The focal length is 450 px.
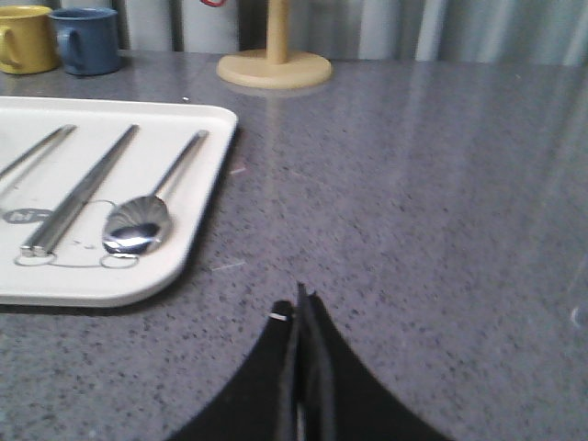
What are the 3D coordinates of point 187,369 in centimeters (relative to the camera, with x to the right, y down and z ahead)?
(-4.5, 6.9, 19.8)

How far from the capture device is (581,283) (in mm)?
253

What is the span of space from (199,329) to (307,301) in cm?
12.1

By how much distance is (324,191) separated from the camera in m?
0.331

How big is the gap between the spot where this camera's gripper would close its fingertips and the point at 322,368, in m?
0.036

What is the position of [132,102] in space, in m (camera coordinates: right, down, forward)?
(-0.151, -0.103, 0.435)

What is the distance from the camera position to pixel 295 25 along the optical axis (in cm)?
65.8

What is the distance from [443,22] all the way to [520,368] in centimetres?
56.5

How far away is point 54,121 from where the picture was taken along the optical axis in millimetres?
420

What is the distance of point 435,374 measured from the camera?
199 mm

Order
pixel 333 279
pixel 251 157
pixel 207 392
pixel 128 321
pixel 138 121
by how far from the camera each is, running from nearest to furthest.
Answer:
pixel 207 392
pixel 128 321
pixel 333 279
pixel 251 157
pixel 138 121

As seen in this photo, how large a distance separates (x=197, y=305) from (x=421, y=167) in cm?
22.2

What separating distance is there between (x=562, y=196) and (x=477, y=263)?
0.396 feet

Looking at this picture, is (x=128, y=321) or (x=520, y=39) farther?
(x=520, y=39)

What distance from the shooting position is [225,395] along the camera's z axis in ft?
0.240

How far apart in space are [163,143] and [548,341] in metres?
0.312

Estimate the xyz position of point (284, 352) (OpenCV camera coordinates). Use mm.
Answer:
(-1, 27, 86)

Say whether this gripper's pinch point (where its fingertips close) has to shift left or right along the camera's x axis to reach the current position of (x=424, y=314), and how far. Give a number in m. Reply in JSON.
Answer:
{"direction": "right", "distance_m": 0.064}

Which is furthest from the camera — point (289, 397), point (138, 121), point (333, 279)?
point (138, 121)

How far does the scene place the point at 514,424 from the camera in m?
0.180

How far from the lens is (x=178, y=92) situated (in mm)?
510

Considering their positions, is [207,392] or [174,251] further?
[174,251]

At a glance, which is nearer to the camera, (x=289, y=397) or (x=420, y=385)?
(x=289, y=397)

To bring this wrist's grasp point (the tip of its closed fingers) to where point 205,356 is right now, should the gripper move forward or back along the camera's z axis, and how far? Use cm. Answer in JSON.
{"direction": "forward", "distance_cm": 8.7}

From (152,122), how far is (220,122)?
0.062 meters

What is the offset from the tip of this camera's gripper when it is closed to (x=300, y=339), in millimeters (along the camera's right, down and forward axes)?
(-1, -6, -25)

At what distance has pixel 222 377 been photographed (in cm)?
19.5
